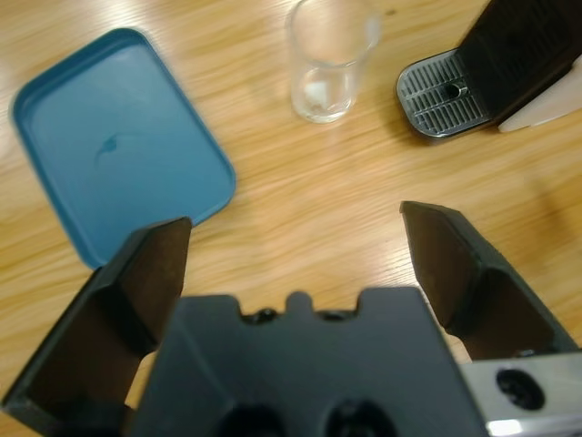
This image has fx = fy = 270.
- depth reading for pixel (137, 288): 8.0 cm
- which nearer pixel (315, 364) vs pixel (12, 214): Pixel (315, 364)
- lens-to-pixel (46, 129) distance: 28.3 cm
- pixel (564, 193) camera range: 27.8 cm
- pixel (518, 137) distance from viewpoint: 28.6 cm
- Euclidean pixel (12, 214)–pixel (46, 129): 9.6 cm
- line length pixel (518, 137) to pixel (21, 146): 52.8 cm
